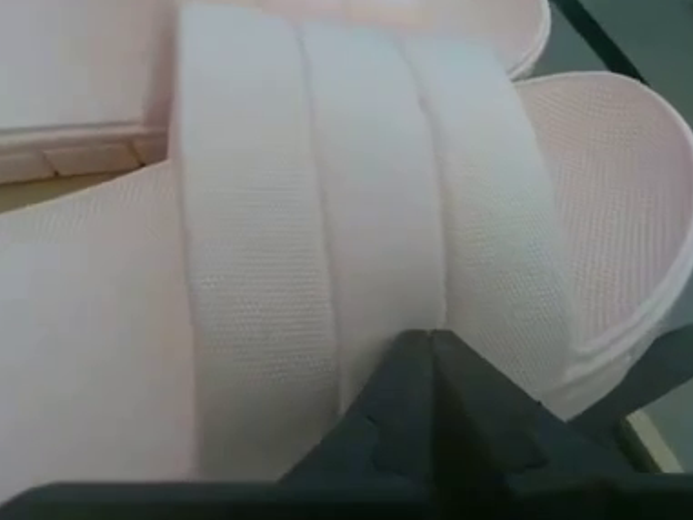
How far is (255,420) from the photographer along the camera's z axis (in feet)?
0.351

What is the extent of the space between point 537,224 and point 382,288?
3.6 cm

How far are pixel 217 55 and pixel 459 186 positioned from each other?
5.8 cm

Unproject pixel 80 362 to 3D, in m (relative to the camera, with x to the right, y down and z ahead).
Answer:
(-0.055, 0.021, 0.126)

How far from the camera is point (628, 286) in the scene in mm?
130

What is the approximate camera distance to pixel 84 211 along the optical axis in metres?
0.144

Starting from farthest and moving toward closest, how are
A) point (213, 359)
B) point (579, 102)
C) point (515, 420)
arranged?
point (579, 102)
point (213, 359)
point (515, 420)

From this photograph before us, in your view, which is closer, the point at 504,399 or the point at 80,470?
the point at 504,399

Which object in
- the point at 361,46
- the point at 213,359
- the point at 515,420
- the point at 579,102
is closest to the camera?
the point at 515,420

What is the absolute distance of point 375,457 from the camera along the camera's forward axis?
62 mm

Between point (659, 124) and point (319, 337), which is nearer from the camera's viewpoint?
point (319, 337)

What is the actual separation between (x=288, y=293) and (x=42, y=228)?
7.2cm

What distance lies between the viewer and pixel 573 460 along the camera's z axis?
0.200 ft

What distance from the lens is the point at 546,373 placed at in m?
0.117

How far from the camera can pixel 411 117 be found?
124 millimetres

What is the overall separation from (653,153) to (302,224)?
0.099m

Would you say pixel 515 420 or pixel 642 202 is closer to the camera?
pixel 515 420

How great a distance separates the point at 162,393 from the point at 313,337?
0.038 metres

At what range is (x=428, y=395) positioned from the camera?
7.9 cm

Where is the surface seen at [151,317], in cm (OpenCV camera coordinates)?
(-4.2, 1.2, 13.0)

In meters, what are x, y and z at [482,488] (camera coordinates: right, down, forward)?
(0.016, 0.026, 0.068)

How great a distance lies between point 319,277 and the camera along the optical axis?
10.8 cm

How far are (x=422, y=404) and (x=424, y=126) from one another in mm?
67
